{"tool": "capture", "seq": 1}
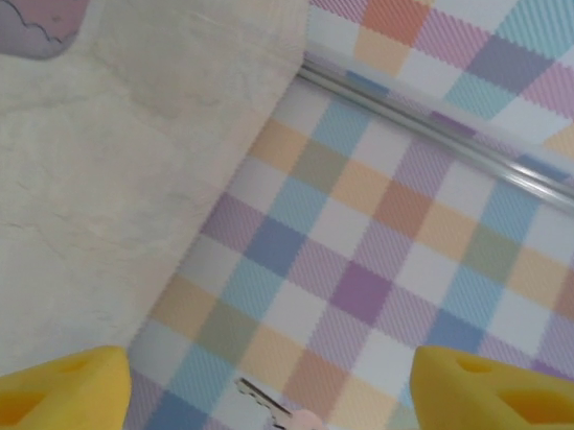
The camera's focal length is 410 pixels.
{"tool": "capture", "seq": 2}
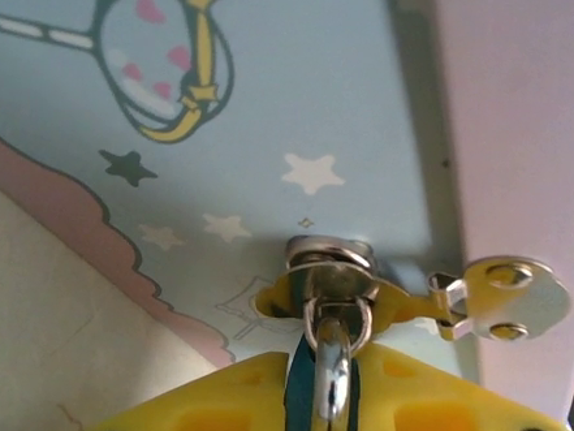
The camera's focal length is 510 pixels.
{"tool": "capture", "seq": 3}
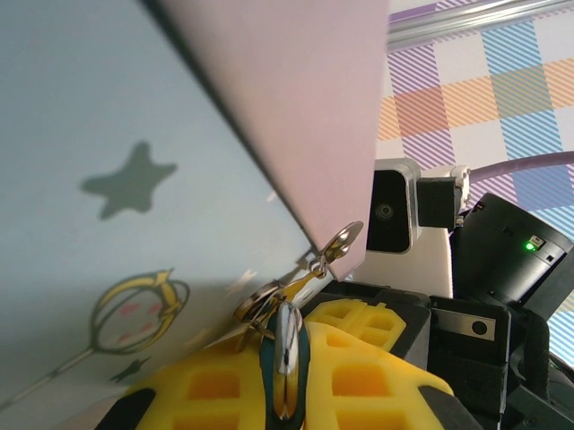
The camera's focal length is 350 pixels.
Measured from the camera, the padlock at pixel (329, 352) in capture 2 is 7.0 centimeters away.
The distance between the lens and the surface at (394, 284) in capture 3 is 17.6 centimeters.
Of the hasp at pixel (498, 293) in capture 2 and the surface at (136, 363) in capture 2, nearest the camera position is the hasp at pixel (498, 293) in capture 2.
